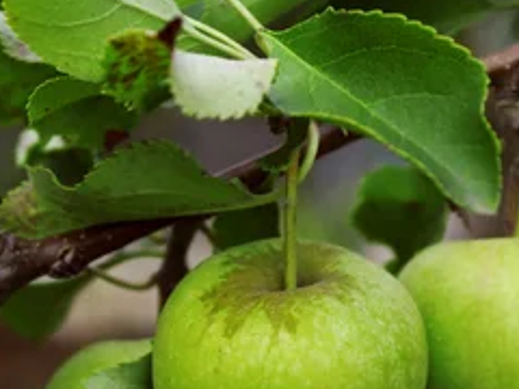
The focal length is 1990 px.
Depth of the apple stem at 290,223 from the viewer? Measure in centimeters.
48.9 cm, roughly.
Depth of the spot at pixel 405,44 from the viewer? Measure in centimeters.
45.3 cm, roughly.
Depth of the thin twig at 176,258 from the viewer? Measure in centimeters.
55.2 cm, roughly.
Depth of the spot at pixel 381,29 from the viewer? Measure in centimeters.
45.5 cm, roughly.
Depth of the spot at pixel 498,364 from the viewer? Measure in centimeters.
51.5 cm, roughly.
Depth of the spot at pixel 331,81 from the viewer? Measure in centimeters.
45.4 cm, roughly.
